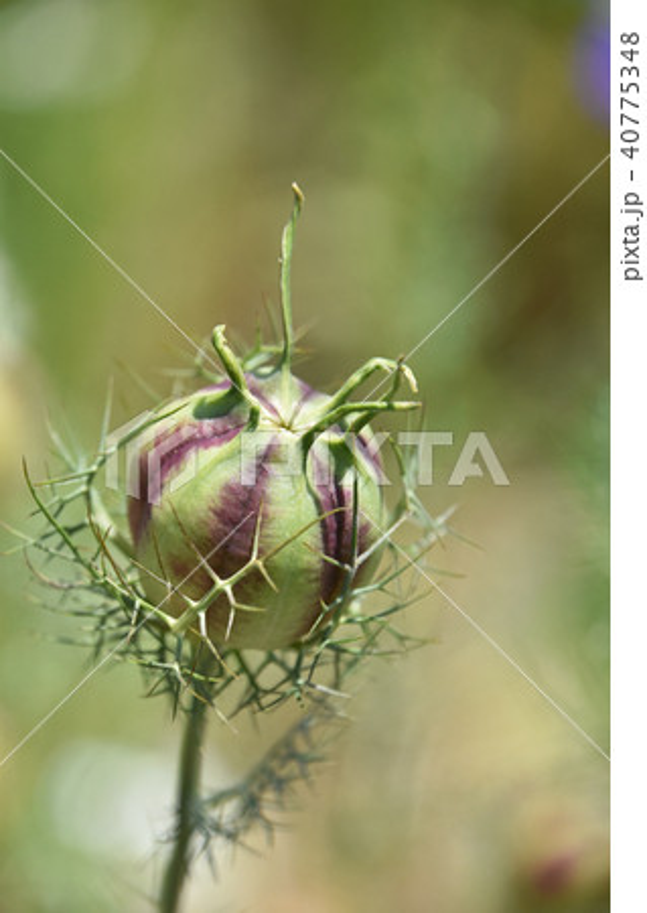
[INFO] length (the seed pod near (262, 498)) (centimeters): 5
